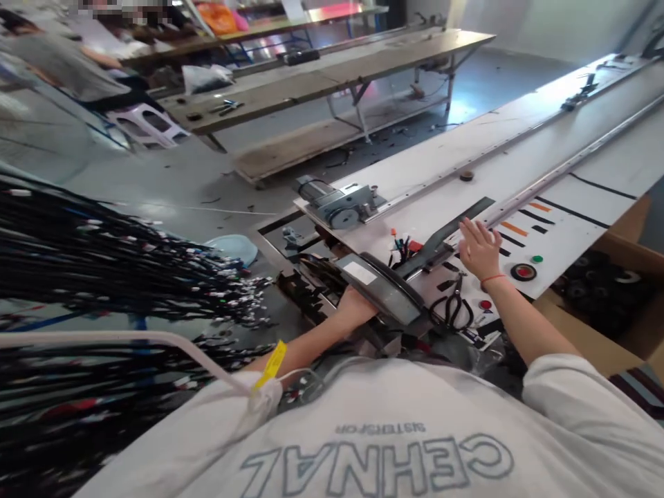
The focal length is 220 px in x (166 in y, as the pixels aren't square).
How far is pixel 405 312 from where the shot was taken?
377mm

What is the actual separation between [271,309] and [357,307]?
135.1 cm

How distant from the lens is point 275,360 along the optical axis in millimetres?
192

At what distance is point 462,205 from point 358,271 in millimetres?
495

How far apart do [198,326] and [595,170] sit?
239.0 cm

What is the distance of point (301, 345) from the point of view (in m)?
0.37

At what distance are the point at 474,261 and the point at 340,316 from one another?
11.65 inches

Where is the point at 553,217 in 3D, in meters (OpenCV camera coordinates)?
(0.667, -0.131, 0.496)

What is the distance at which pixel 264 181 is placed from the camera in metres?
2.73

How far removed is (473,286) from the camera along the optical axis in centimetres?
47.6

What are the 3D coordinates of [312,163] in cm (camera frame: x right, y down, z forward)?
(-18.2, -123.6, 258.3)

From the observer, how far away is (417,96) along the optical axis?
7.075ft

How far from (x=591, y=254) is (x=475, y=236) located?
82.1cm

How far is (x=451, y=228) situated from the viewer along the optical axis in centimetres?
40.7

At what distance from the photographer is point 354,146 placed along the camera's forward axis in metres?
2.36

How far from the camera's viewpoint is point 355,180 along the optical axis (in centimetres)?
82.8

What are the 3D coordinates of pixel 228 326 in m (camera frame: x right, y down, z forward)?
(-0.632, 0.677, 1.765)

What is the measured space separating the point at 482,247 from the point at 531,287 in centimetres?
22.9
